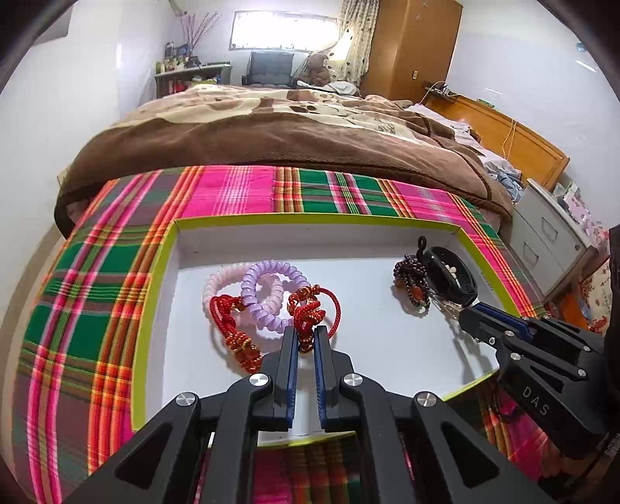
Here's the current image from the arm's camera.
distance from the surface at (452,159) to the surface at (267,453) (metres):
0.988
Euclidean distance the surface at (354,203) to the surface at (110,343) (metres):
0.274
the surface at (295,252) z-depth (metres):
0.195
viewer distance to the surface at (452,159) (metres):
0.711
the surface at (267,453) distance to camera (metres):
0.098
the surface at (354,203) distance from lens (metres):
0.265
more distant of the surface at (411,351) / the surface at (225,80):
surface at (225,80)
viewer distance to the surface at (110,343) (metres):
0.118
